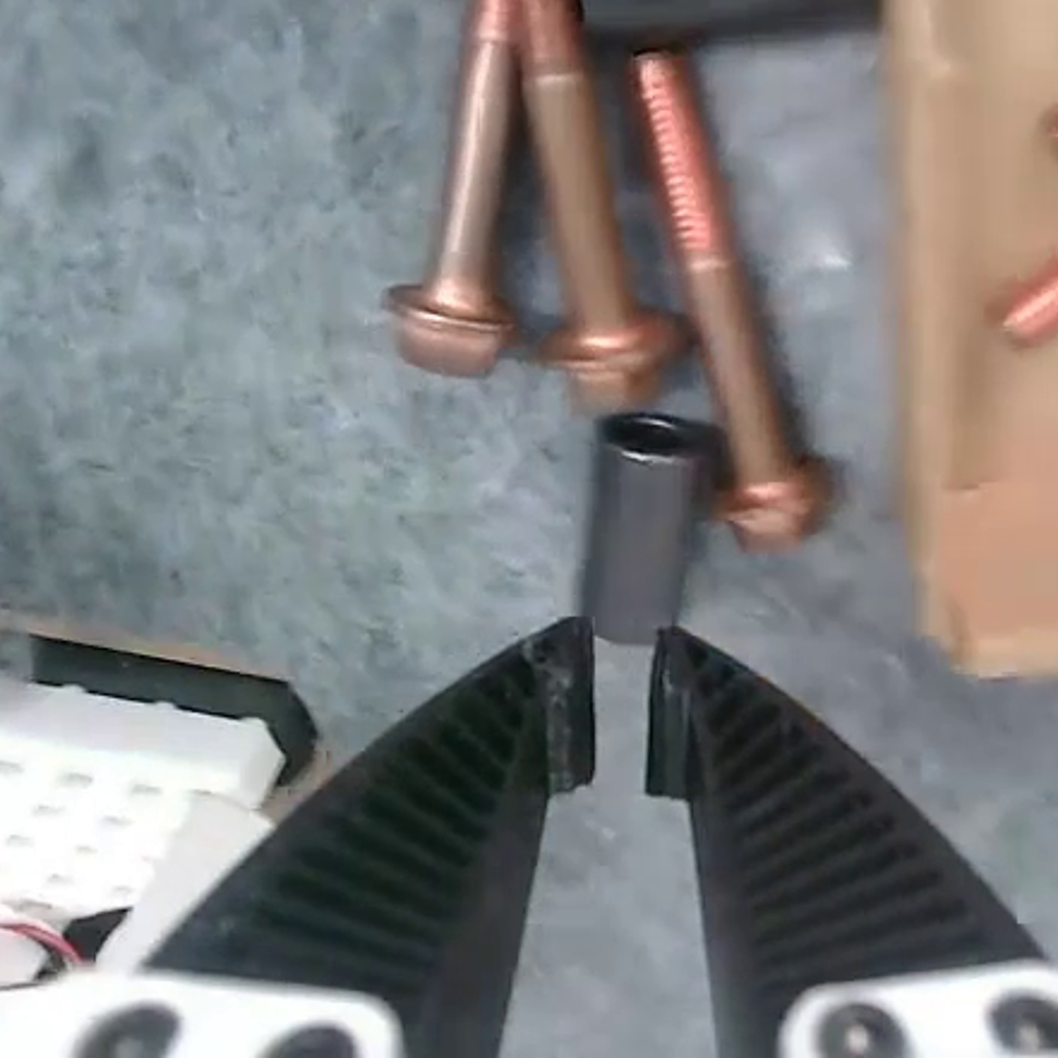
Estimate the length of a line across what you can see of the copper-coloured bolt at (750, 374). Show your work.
True size ≈ 7.9 cm
Edge pixels: (687, 64), (786, 545)
Size in pixels = √((786 - 687)² + (545 - 64)²) = 491 px
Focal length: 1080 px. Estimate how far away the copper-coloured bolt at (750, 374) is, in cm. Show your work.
Depth = focal length × true size / size in pixels = 1080 × 7.9 / 491 = 17.4 cm
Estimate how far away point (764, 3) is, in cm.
15.2
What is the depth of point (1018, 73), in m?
0.161
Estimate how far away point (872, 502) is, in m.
0.191
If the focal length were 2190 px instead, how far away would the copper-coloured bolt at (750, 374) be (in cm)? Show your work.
Depth = focal length × true size / size in pixels = 2190 × 7.9 / 491 = 35.2 cm
